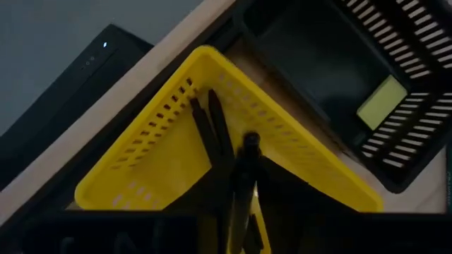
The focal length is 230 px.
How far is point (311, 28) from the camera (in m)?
0.187
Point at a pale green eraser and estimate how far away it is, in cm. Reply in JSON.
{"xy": [382, 102], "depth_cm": 18.9}
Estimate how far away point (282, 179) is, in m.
0.079
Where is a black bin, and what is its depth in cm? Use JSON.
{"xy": [332, 49], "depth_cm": 18.9}
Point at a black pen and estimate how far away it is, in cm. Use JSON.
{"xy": [246, 169], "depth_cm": 9.6}
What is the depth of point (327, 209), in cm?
5.8
